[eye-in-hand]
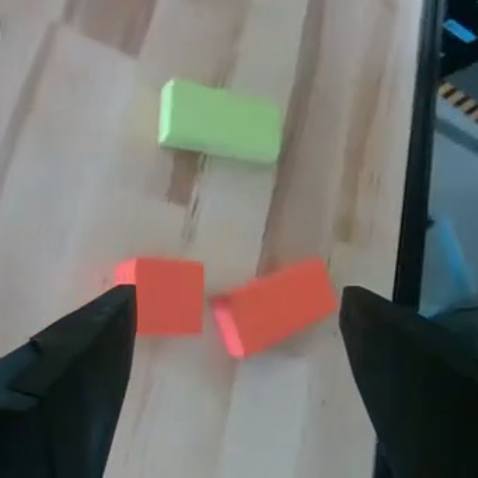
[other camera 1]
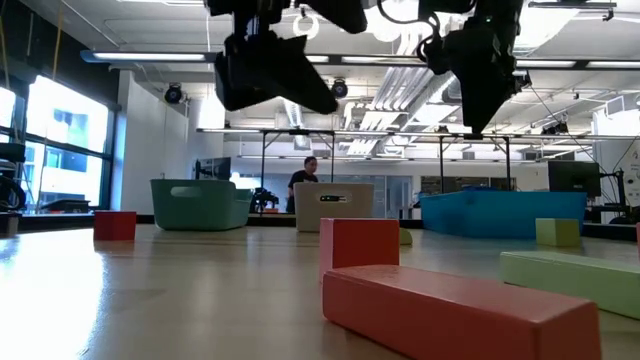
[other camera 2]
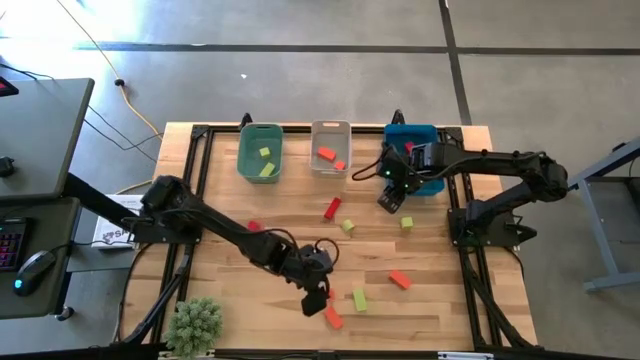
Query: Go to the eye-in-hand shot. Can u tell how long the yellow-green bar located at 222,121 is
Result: About 0.065m
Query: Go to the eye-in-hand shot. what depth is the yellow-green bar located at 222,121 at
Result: About 0.221m
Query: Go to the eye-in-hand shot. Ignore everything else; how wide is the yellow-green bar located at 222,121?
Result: About 0.032m
